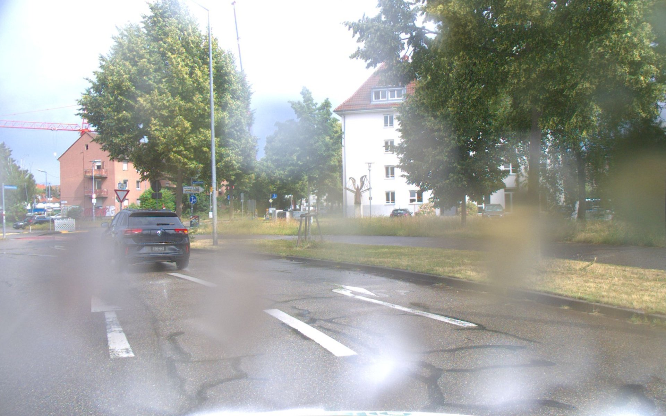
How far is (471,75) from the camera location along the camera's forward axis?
15.2m

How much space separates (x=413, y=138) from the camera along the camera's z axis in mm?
25459

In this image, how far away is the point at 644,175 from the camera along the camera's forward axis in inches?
1127

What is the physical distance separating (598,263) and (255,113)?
100 feet

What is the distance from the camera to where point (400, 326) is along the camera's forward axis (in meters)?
7.26

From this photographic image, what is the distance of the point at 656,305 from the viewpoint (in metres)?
7.78

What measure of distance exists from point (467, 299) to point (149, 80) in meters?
20.5

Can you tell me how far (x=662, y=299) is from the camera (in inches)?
319

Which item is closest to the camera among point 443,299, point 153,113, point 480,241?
point 443,299

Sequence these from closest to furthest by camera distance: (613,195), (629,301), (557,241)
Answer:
(629,301) < (557,241) < (613,195)

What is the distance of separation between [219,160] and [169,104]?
4.84 meters

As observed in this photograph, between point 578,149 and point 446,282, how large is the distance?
1696cm

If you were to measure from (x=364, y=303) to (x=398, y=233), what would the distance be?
1737cm

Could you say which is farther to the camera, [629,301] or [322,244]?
[322,244]

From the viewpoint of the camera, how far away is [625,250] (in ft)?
51.9

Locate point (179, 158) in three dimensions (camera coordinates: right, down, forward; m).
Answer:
(-6.87, -1.91, 24.22)

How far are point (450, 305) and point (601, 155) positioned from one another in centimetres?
2266

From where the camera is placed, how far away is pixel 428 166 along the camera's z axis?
24964mm

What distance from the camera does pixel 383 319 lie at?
306 inches

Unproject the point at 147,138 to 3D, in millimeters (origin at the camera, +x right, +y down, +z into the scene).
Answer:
(-9967, -3289, 29209)

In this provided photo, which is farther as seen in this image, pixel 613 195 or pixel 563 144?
pixel 613 195

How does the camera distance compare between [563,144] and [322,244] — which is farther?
[563,144]

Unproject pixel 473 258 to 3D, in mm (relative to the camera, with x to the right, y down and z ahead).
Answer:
(3645, 1386, 15117)
